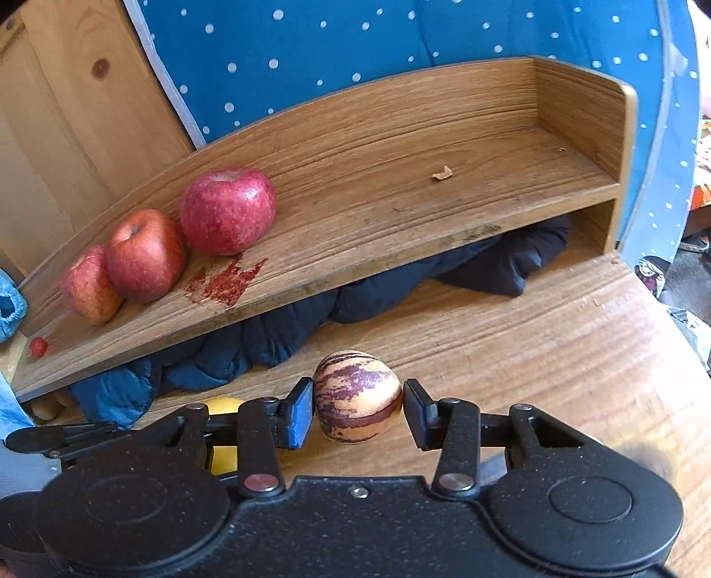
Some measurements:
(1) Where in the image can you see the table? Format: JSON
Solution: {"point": [555, 339]}
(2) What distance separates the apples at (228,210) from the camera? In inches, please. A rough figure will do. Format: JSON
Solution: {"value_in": 7}
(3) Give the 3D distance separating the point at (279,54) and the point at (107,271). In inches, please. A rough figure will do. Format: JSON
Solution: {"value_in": 8}
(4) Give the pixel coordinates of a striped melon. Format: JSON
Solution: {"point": [358, 395]}
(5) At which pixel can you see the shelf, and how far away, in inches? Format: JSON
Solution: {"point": [401, 223], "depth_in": 8}
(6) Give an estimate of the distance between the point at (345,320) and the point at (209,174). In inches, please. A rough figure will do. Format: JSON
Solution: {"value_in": 6}
